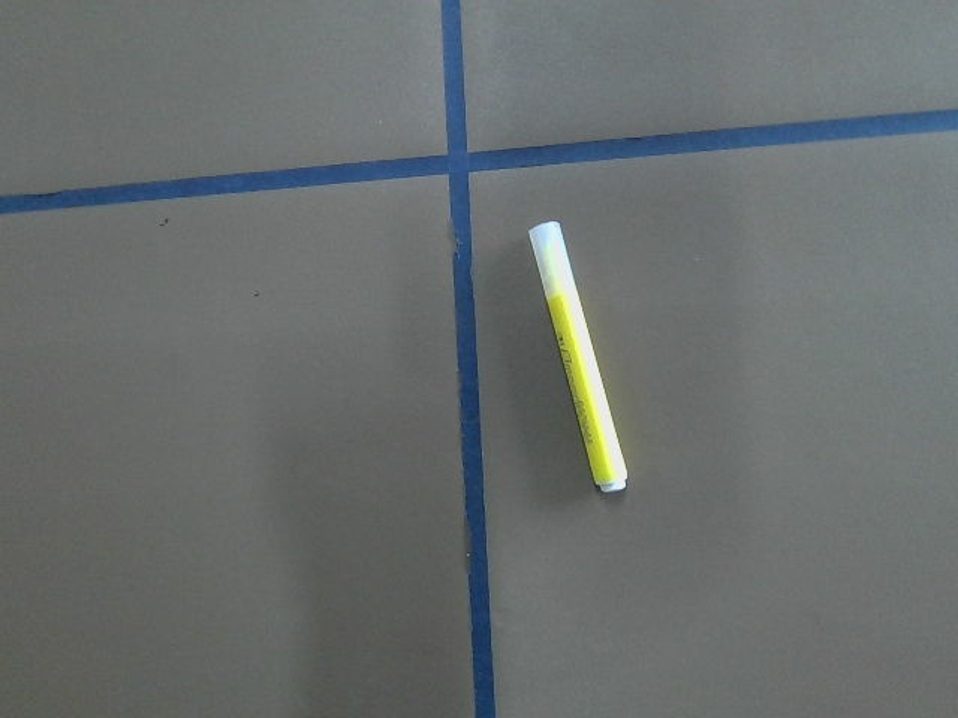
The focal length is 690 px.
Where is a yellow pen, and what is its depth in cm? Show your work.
Location: (577, 352)
Edges: (542, 223), (614, 490)
Span in the image = sqrt((614 - 542)**2 + (490 - 223)**2) = 277 px
Physical span ~ 13.3 cm
Depth = focal length * physical span / span in the image = 690 * 13.3 / 277 = 33.1 cm
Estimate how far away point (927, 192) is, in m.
0.33
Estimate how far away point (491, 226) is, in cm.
35.2
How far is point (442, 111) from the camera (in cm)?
35.7
